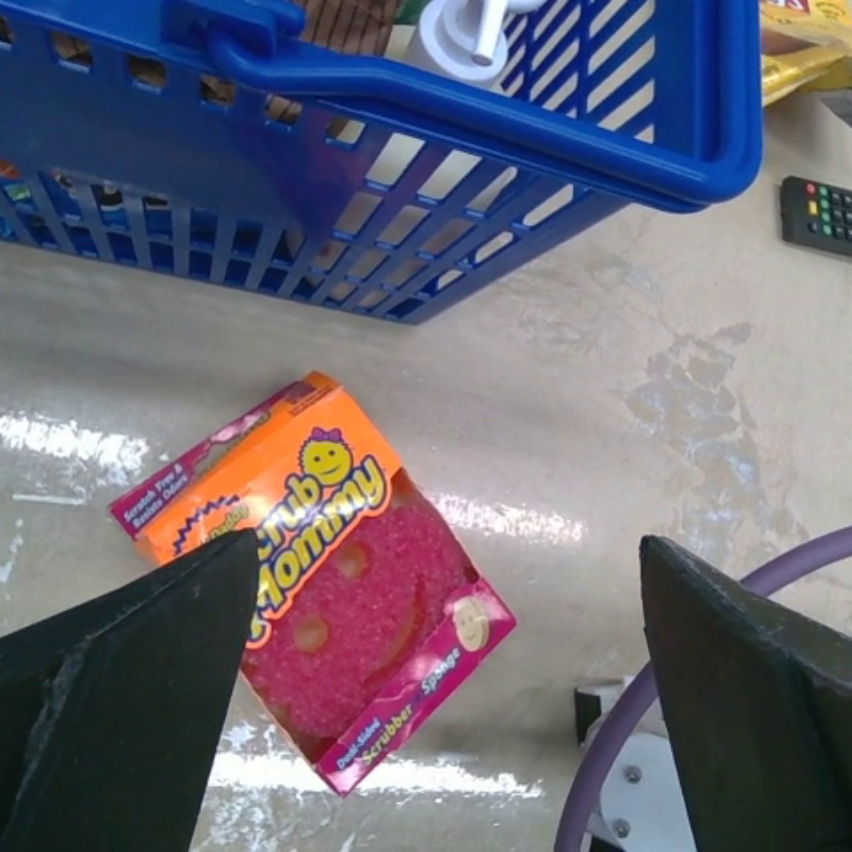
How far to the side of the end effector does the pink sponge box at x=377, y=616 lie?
Best guess: 1.4 inches left.

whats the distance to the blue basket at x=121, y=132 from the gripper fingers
Roughly 6.0 inches.

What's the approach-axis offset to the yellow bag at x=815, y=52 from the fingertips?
13.9 inches.

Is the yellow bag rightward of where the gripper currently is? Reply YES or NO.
YES

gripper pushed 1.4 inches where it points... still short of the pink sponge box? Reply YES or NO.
YES

